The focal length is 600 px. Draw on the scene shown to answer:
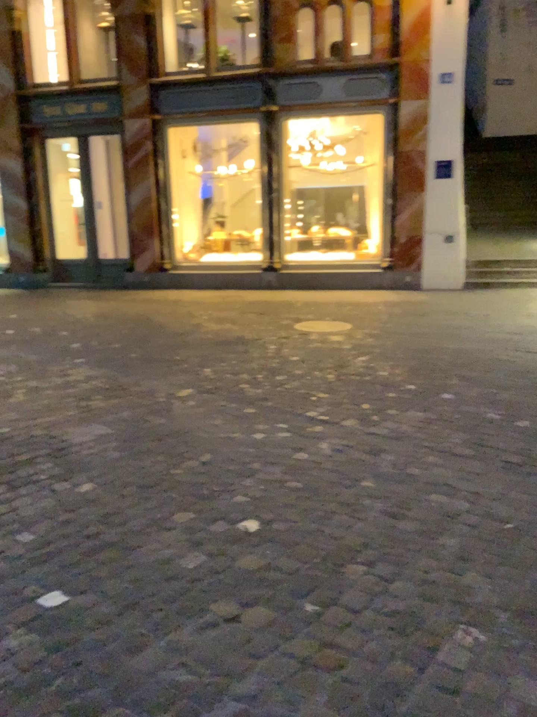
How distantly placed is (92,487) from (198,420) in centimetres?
109

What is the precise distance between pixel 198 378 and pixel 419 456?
2.17 m

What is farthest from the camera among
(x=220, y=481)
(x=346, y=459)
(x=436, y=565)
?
(x=346, y=459)

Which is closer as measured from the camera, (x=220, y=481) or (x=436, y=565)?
(x=436, y=565)

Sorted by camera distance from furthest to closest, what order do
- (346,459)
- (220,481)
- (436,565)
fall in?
(346,459) → (220,481) → (436,565)

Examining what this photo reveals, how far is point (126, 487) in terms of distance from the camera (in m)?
2.94

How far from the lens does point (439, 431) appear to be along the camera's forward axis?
369 cm

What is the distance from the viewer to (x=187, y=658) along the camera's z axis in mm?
1780

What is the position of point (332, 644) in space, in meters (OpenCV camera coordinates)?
(0.20, 0.90, 1.83)

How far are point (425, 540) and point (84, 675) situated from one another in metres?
1.37

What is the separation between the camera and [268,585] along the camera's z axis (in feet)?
7.00

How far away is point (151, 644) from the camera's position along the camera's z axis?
184 centimetres

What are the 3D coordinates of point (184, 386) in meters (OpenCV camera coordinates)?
(-0.65, 0.28, 4.69)

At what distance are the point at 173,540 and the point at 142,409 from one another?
1.82 meters

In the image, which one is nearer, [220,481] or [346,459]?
[220,481]

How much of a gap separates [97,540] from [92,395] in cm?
216

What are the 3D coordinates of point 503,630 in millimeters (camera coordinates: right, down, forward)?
(742, 877, 1881)

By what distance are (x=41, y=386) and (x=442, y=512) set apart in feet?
10.7

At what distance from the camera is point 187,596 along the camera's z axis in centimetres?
207

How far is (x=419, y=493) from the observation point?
286 centimetres

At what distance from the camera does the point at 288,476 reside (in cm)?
307

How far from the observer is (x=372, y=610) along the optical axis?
78.1 inches
